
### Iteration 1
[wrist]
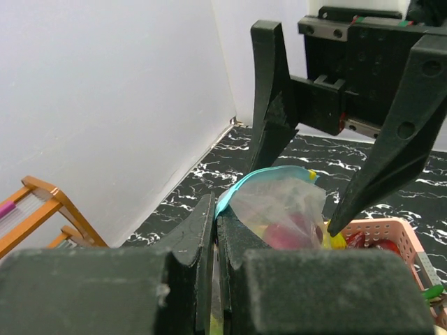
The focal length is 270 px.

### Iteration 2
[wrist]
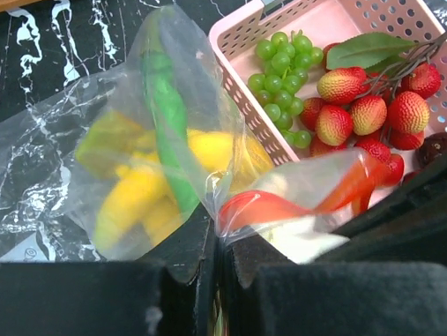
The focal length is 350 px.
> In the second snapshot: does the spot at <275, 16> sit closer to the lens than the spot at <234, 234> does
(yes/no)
No.
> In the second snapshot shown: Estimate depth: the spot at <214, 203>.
The camera is 124 mm from the spot at <214, 203>.
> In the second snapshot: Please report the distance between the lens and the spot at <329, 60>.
Somewhere near 359 mm.
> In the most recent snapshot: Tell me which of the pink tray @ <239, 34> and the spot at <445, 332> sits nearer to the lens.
The spot at <445, 332> is nearer the lens.
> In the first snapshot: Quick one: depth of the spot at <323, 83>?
Estimated at 201 mm.
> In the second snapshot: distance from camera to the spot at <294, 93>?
Looks like 350 mm.
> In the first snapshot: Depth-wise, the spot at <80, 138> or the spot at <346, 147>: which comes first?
Closer: the spot at <80, 138>
